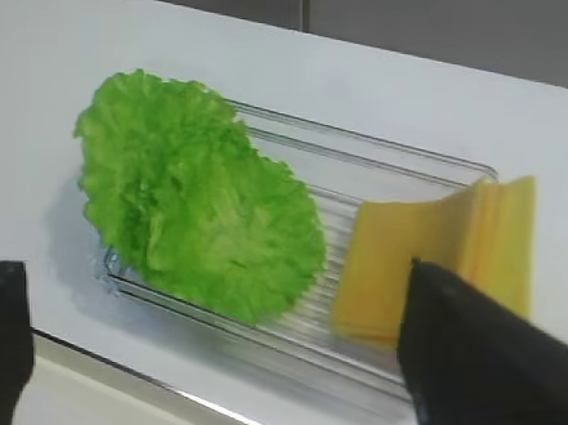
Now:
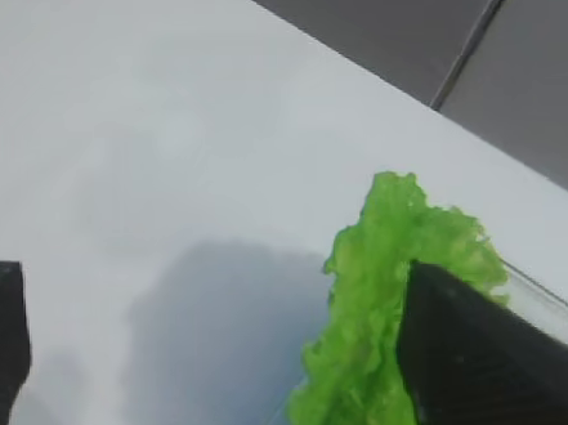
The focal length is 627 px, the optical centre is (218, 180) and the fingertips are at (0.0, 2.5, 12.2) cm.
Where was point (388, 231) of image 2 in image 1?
[125, 106]
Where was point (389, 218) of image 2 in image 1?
[125, 98]
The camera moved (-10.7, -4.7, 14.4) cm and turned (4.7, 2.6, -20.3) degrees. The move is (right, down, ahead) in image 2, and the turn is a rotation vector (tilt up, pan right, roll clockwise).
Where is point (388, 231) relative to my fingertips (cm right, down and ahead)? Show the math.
Same point in image 1: (125, 106)
Lens distortion: small
Without the rotation = (125, 106) rotated by (-4.7, -2.6, 20.3) degrees = (120, 124)
Disparity in x = 120 - 388 = -268 px
Pixels from centre = 120 - 218 = -98 px
Depth = (focal length * move right - pixels from centre * move ahead) / disparity = (627 * (-10.7) - (-98) * 14.4) / (-268) = (-6708.9 - (-1411.2)) / (-268) = -5297.7 / (-268) = 19.8 cm
Right of the camera = (x - centre x) * depth / focal length = (388 - 218) * 19.8 / 627 = 5.4 cm
Down from the camera = (y - centre y) * depth / focal length = (231 - 180) * 19.8 / 627 = 1.6 cm
From the fingertips = (right, down, depth) - fingertips = (5.4, 1.6, 19.8) - (0.0, 2.5, 12.2) = (5.4, -0.9, 7.6) cm
Would the fingertips close on that exact spot? no
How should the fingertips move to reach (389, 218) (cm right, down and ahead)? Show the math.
Same point in image 1: (125, 98)
Lens distortion: small
Without the rotation = (125, 98) rotated by (-4.7, -2.6, 20.3) degrees = (123, 116)
Disparity in x = 123 - 389 = -266 px
Pixels from centre = 123 - 218 = -95 px
Depth = (focal length * move right - pixels from centre * move ahead) / disparity = (627 * (-10.7) - (-95) * 14.4) / (-266) = (-6708.9 - (-1368)) / (-266) = -5340.9 / (-266) = 20.1 cm
Right of the camera = (x - centre x) * depth / focal length = (389 - 218) * 20.1 / 627 = 5.5 cm
Down from the camera = (y - centre y) * depth / focal length = (218 - 180) * 20.1 / 627 = 1.2 cm
From the fingertips = (right, down, depth) - fingertips = (5.5, 1.2, 20.1) - (0.0, 2.5, 12.2) = (5.5, -1.3, 7.9) cm
Would the fingertips close on that exact spot? no
